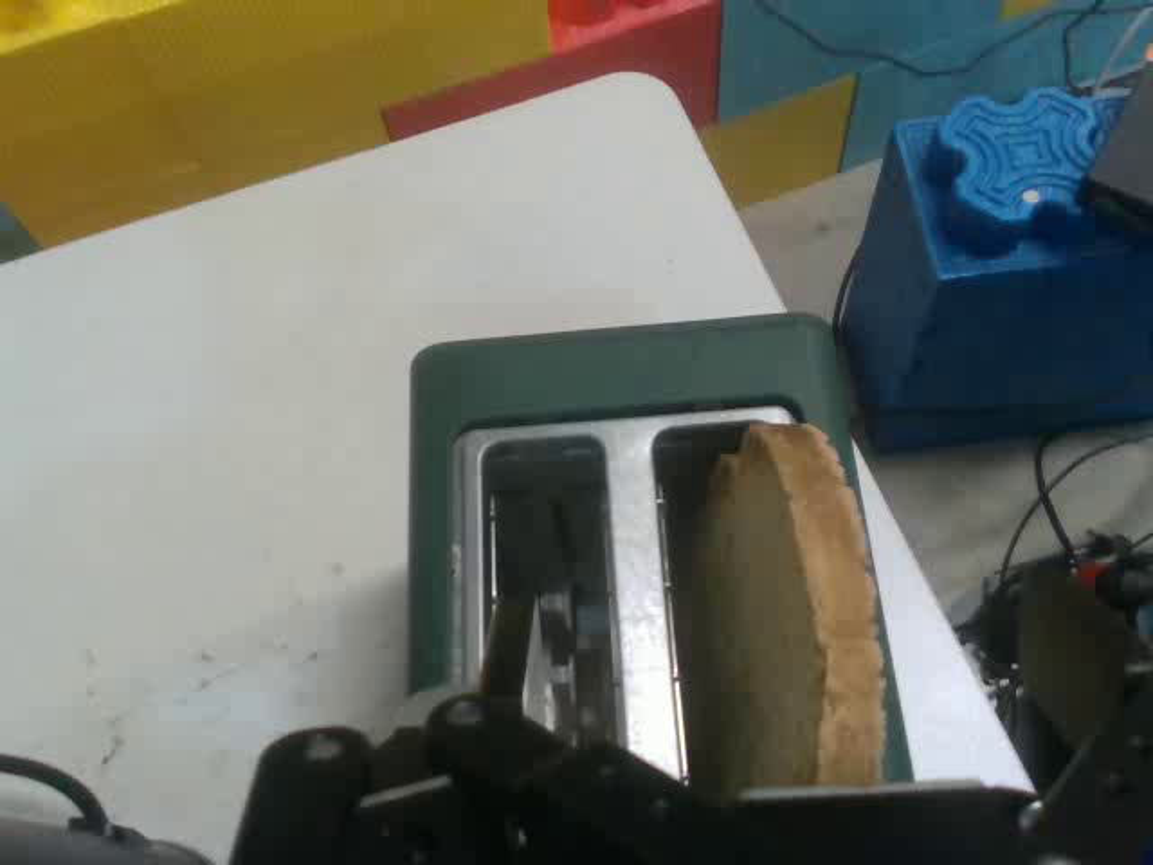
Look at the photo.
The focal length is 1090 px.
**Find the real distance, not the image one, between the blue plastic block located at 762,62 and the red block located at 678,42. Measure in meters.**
About 0.110 metres apart.

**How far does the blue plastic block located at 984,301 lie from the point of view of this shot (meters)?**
It's about 0.851 metres away.

